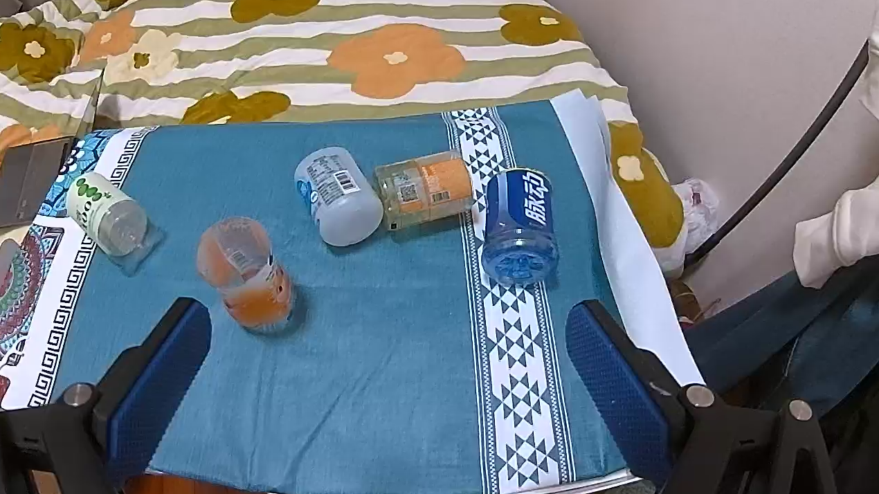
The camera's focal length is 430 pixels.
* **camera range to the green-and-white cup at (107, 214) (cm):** 34.4
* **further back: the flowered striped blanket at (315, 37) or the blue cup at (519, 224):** flowered striped blanket
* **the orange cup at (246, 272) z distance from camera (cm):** 27.3
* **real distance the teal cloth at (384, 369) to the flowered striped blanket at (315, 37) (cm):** 83.3
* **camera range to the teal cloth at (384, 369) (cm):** 31.2
